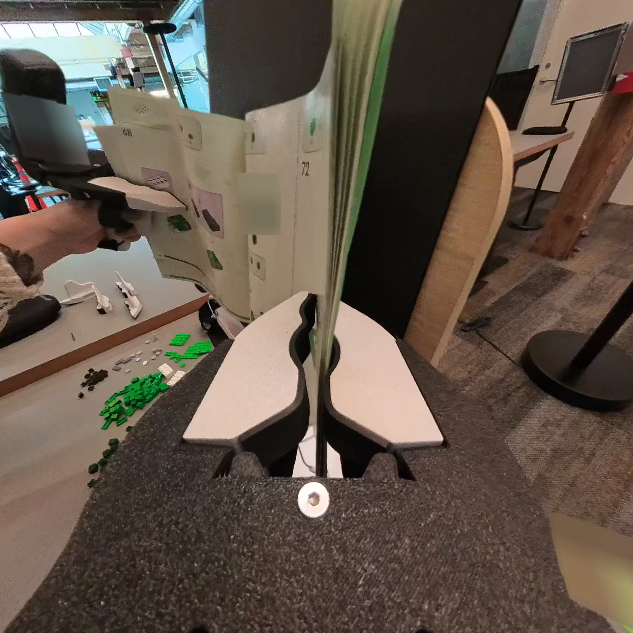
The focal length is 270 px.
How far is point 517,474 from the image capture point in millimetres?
57

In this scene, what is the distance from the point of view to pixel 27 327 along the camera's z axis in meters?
0.593

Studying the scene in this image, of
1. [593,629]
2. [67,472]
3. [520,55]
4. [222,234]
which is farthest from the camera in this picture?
[520,55]

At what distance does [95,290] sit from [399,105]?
797mm

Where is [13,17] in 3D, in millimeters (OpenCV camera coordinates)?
(-4627, -4571, 4058)

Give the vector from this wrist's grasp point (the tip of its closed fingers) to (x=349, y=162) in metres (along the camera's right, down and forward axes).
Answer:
(0.007, -0.025, -0.083)

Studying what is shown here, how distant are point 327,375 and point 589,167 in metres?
2.219

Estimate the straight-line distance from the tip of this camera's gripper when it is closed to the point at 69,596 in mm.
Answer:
122

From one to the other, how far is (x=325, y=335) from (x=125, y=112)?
30.8 centimetres

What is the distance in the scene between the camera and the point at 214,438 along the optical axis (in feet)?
0.208

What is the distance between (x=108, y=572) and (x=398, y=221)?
0.136 metres

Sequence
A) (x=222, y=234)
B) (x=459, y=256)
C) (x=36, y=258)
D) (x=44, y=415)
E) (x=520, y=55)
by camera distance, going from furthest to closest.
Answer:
(x=520, y=55)
(x=44, y=415)
(x=36, y=258)
(x=222, y=234)
(x=459, y=256)

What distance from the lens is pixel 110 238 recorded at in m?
0.342

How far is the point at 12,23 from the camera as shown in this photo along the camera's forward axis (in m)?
4.038

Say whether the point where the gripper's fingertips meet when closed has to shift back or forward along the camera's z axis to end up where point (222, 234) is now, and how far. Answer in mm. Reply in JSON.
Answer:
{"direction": "forward", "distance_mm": 146}

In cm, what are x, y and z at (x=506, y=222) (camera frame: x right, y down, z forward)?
(166.2, -82.4, 232.6)

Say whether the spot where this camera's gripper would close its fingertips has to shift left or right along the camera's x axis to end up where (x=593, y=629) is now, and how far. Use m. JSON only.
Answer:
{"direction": "right", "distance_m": 0.040}

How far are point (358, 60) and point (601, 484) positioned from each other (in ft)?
4.294

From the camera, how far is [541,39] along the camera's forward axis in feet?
7.624

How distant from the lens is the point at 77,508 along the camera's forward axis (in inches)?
13.49

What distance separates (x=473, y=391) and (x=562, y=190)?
4.763 ft

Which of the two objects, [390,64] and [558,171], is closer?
[390,64]

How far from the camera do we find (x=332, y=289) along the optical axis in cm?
8.0

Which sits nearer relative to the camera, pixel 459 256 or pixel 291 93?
pixel 459 256

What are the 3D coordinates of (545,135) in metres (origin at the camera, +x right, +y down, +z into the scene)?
(1.180, -0.932, 1.369)

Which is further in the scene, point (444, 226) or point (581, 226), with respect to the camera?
point (581, 226)

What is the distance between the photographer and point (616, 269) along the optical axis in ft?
5.389
